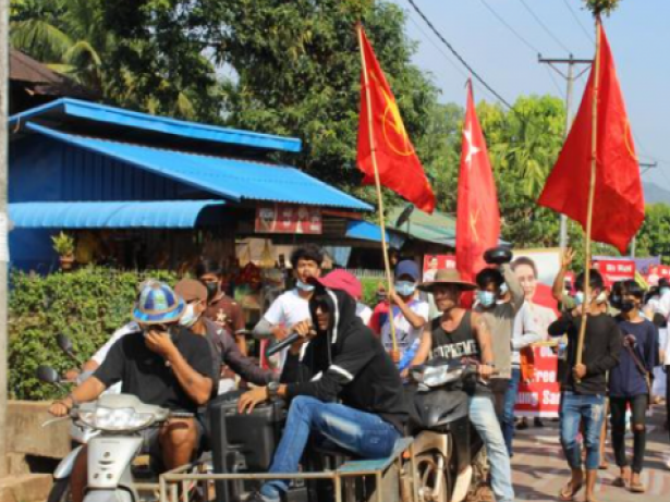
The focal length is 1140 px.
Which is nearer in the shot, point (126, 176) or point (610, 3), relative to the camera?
point (610, 3)

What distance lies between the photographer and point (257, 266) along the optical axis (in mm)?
17365

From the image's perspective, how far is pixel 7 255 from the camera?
9.30 meters

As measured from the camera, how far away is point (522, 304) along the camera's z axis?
11113 mm

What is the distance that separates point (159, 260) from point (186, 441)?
448 inches

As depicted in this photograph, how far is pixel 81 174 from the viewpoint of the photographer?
18.4 meters

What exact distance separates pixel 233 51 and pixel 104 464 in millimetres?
20554

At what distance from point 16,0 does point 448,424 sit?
34.3 meters

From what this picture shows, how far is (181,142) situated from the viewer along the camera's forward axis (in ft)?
66.3

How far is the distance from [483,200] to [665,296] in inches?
93.3

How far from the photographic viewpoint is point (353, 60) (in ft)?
86.1

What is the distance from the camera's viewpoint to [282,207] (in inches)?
671

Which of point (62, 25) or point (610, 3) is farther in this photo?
point (62, 25)

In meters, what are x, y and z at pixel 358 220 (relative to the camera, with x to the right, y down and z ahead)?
(0.43, -0.54, 20.32)

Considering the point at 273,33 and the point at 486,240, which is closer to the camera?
the point at 486,240

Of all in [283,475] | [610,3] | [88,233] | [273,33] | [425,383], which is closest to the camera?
[283,475]

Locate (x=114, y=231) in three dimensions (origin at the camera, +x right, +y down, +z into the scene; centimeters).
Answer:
(-334, -30, 1749)

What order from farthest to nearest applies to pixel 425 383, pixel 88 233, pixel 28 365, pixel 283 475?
pixel 88 233
pixel 28 365
pixel 425 383
pixel 283 475

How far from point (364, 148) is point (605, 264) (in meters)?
15.3

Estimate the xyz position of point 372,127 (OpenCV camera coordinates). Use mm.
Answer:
(402, -1332, 12343)

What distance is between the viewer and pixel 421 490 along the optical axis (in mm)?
8082

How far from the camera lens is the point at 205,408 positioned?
6.71 metres

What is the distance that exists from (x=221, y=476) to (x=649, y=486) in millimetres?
6237
